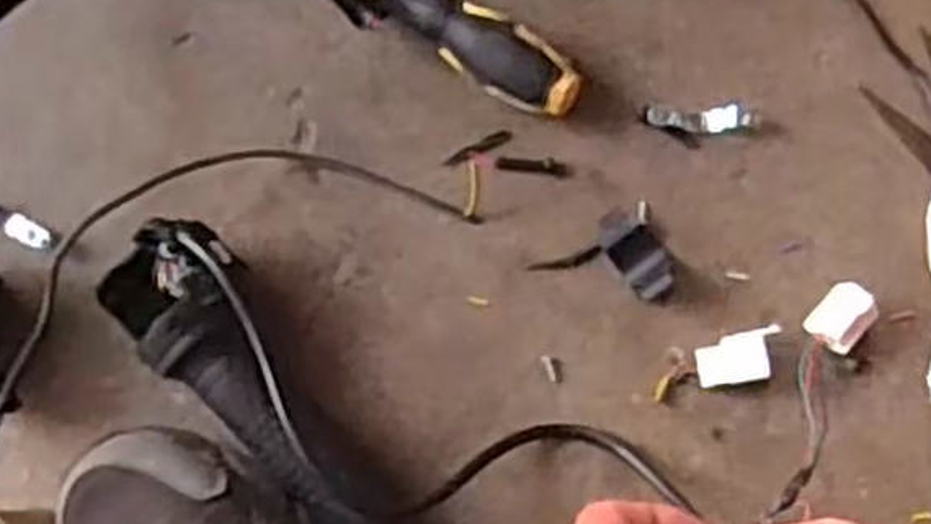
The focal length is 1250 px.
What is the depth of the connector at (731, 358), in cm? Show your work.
Endpoints: (694, 369), (772, 353)
Real size: about 3.6 cm
Apparent size = sqrt((772 - 694)^2 + (369 - 353)^2) = 80 px
Distance = focal length * real size / apparent size = 1250 * 3.6 / 80 = 56.2 cm
